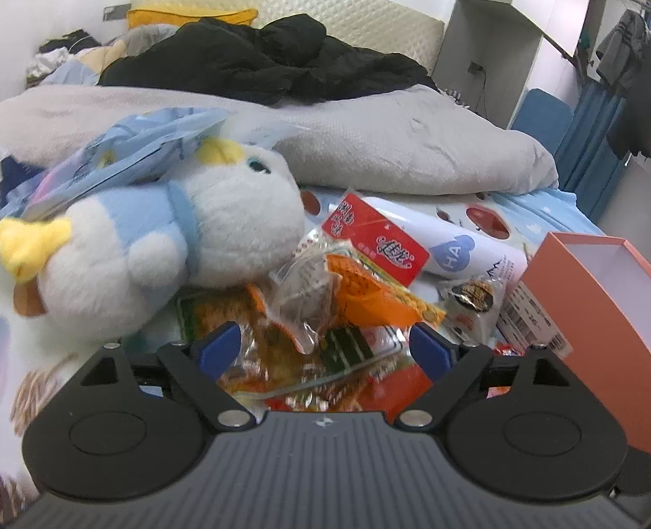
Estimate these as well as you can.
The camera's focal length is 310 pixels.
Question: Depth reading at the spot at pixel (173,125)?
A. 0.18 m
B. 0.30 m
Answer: A

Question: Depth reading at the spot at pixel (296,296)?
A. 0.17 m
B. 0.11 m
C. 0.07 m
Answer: A

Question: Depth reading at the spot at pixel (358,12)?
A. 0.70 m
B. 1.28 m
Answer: B

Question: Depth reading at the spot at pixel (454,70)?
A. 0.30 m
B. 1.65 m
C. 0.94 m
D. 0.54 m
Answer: B

